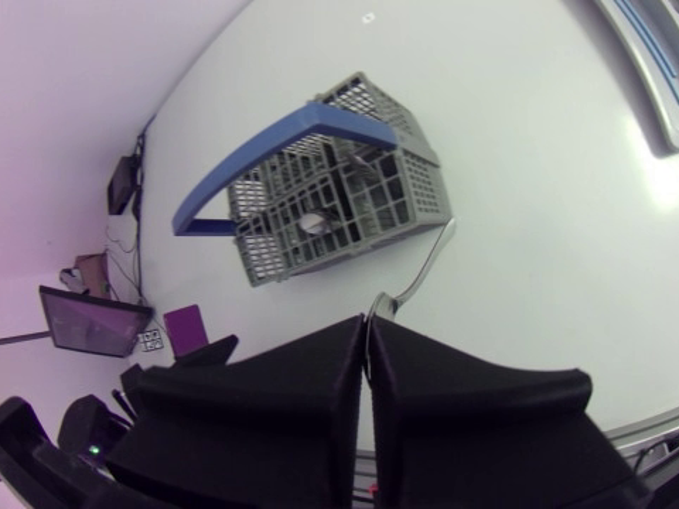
farther object (the point at (193, 431) | the point at (409, 171)):
The point at (409, 171).
farther object (the point at (116, 249) | the point at (140, 27)):
The point at (116, 249).
depth at the point at (492, 263):
31.6 centimeters.
measured depth of the point at (526, 221):
29.0 centimeters.
the point at (444, 92) depth from viewpoint:
32.4 centimeters.
dist the point at (492, 263) to the point at (409, 171):
14.5 centimeters.
